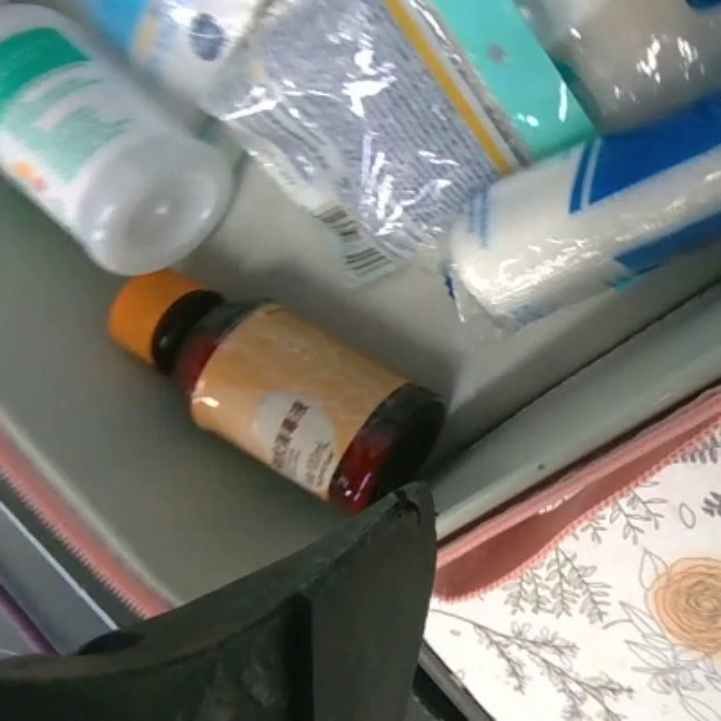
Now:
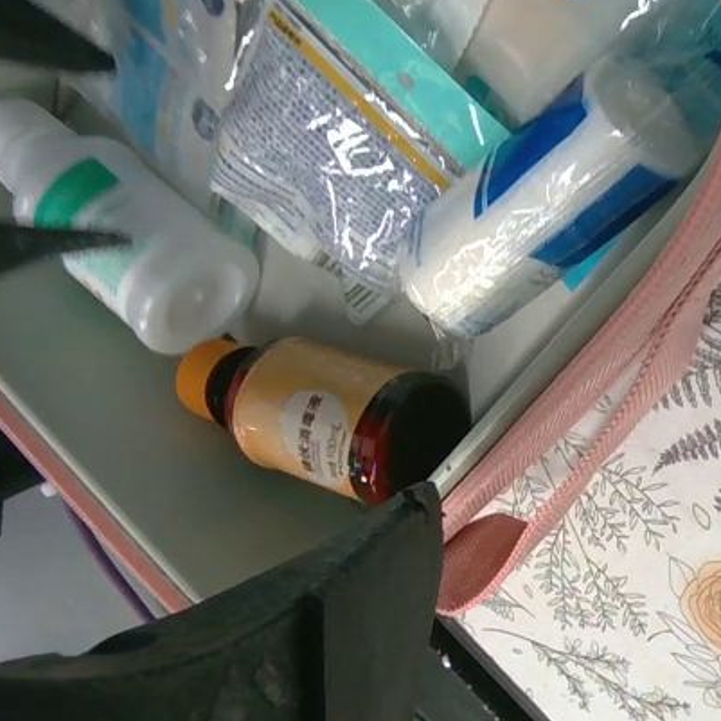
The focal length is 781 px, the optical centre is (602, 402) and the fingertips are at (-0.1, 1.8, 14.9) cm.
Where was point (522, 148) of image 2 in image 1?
[638, 154]
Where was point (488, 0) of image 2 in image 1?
out of view
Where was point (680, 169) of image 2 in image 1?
out of view
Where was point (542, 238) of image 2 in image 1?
[636, 244]
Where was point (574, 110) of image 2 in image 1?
[711, 131]
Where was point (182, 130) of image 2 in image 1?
[175, 41]
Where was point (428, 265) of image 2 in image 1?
[497, 249]
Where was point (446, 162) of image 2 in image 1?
[512, 142]
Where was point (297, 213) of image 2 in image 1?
[320, 162]
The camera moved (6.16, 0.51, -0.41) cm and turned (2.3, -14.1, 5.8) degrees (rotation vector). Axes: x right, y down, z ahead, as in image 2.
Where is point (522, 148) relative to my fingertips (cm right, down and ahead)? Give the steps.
In image 1: (638, 154)
Lens distortion: small
With the camera's turn undone = (638, 154) rotated by (-2.3, 14.1, -5.8) degrees = (810, 167)
Shift in x = 810 - 522 = 288 px
Pixels from centre = 810 - 602 = 208 px
Depth = (focal length · move right - pixels from centre · move ahead) / shift = (781 · 6.16 - 208 · (-0.41)) / 288 = (4810.96 - (-85.28)) / 288 = 4896.24 / 288 = 17.0 cm
Right of the camera = (x - centre x) · depth / focal length = (522 - 602) · 17.0 / 781 = -1.7 cm
Down from the camera = (y - centre y) · depth / focal length = (148 - 402) · 17.0 / 781 = -5.5 cm
From the fingertips = (right, down, depth) - fingertips = (-1.7, -5.5, 17.0) - (-0.1, 1.8, 14.9) = (-1.6, -7.3, 2.1) cm
Would closing now pinch that exact spot? no
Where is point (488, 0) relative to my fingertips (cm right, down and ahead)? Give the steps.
In image 1: out of view, so can't triangulate
Depth ≈ 17.9 cm
Right of the camera = (x - centre x) · depth / focal length = (488 - 602) · 17.9 / 781 = -2.6 cm
Down from the camera = (y - centre y) · depth / focal length = (0 - 402) · 17.9 / 781 = -9.2 cm
From the fingertips = (right, down, depth) - fingertips = (-2.6, -9.2, 17.9) - (-0.1, 1.8, 14.9) = (-2.5, -11.0, 3.0) cm
Would closing now pinch that exact spot? no
